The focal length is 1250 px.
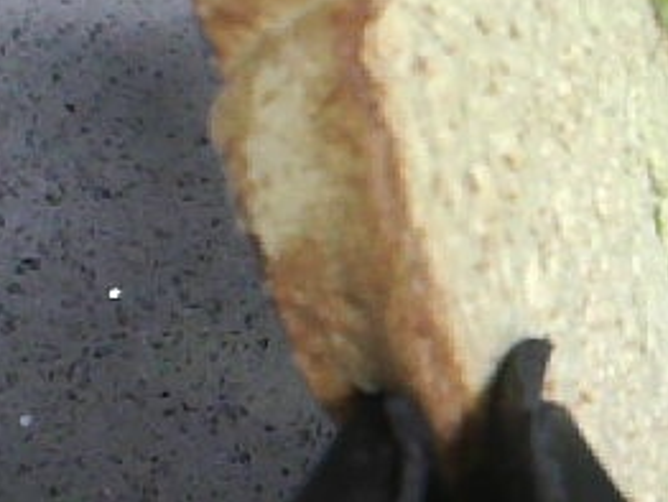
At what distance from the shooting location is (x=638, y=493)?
0.148 metres

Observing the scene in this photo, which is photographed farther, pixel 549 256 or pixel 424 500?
pixel 549 256

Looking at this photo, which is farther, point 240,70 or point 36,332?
point 36,332

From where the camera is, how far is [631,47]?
161mm

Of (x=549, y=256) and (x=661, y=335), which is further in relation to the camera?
(x=661, y=335)

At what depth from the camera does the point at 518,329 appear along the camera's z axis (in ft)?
0.416

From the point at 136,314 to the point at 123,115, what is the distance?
0.154 feet

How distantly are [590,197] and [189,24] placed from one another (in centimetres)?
18.1

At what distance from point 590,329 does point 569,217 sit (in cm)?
1.3

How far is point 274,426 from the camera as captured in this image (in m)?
0.285

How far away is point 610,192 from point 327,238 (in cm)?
4.9

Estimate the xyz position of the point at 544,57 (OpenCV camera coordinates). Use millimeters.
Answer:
(24, -22, 139)

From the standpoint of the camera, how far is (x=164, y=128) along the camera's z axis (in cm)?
29.5

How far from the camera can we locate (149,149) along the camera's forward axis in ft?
0.958

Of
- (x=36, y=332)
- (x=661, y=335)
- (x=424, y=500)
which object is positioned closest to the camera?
(x=424, y=500)

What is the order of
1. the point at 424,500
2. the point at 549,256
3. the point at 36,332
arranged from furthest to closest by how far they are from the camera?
the point at 36,332
the point at 549,256
the point at 424,500

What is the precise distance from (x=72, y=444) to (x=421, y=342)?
0.164 meters

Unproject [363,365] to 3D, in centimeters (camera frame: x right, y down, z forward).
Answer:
(0.3, 1.1, 11.8)

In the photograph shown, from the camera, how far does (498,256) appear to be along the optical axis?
12.5 cm

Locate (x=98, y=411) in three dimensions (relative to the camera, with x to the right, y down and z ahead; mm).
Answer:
(-48, 33, 269)

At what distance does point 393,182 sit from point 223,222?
0.186 meters

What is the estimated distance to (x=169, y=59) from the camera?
30.2cm

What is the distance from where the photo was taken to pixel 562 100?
14.2 cm
